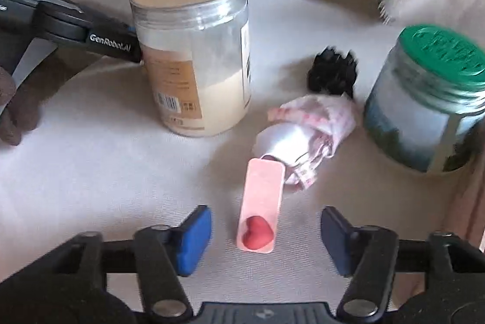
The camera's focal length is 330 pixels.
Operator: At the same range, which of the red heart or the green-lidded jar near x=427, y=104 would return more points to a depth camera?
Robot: the green-lidded jar
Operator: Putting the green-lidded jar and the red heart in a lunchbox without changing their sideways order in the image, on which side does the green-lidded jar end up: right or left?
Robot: right
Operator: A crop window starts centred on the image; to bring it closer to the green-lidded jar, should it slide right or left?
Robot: right
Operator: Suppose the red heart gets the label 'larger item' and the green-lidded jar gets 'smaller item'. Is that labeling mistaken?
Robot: yes
